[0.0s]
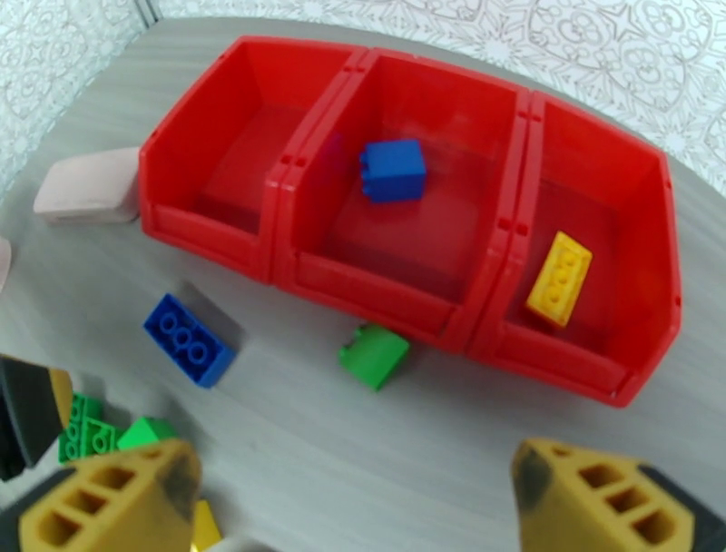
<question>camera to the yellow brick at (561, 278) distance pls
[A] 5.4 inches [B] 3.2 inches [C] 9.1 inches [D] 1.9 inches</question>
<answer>C</answer>
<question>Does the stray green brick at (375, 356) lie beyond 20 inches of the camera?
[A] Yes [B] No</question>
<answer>B</answer>
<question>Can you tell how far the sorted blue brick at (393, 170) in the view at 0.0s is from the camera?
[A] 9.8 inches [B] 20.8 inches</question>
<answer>A</answer>
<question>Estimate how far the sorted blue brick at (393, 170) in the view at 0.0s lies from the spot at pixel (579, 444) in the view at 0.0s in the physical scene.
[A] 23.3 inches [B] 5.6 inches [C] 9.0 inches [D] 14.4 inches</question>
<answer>C</answer>
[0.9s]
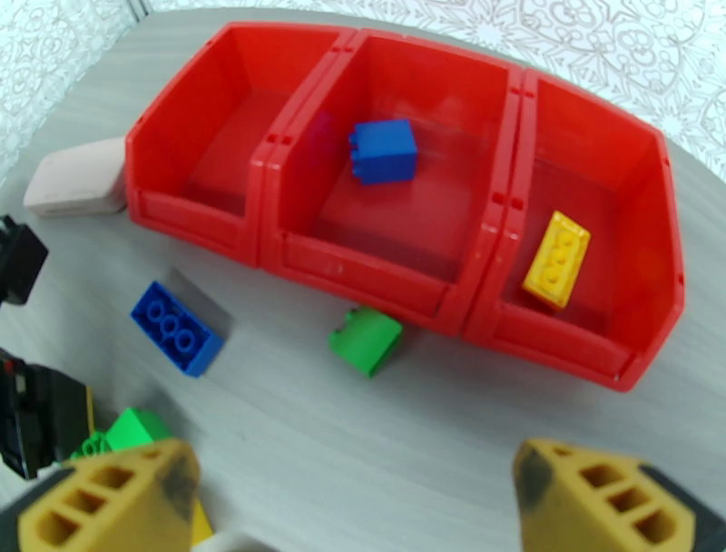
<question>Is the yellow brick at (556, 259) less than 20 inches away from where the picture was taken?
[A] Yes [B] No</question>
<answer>A</answer>
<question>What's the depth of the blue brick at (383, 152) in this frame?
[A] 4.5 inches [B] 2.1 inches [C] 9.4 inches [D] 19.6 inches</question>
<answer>C</answer>
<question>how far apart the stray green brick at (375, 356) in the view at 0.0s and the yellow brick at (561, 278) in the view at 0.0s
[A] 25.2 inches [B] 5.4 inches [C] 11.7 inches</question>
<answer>B</answer>
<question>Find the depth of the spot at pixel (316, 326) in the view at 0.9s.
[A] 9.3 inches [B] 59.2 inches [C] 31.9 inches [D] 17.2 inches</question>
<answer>A</answer>
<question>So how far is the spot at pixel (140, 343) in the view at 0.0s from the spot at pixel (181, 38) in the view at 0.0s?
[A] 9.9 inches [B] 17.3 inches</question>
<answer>B</answer>
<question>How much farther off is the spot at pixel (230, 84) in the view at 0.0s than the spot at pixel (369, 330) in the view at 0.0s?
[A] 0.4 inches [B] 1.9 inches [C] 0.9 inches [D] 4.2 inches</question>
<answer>B</answer>
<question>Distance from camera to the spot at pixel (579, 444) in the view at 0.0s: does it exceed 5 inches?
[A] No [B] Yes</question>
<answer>B</answer>
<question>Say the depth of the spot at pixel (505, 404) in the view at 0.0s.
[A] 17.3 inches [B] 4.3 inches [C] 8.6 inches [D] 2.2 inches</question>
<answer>C</answer>
